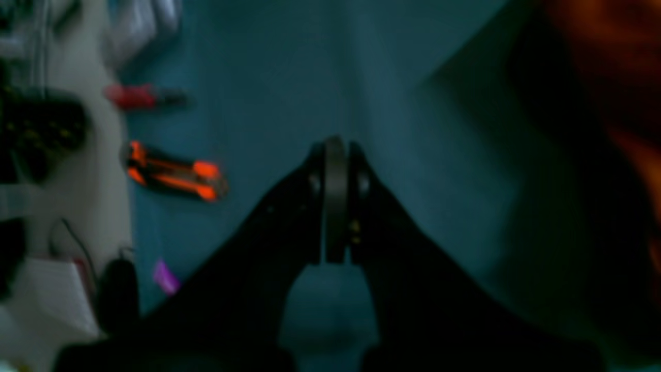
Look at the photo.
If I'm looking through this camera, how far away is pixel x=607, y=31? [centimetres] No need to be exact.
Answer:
11 cm
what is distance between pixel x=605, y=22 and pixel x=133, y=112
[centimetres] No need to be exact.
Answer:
41 cm
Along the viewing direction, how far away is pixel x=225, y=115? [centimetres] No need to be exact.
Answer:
25 cm
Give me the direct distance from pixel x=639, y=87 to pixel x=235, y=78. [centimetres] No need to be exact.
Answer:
25 cm
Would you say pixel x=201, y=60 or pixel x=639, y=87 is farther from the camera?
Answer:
pixel x=201, y=60
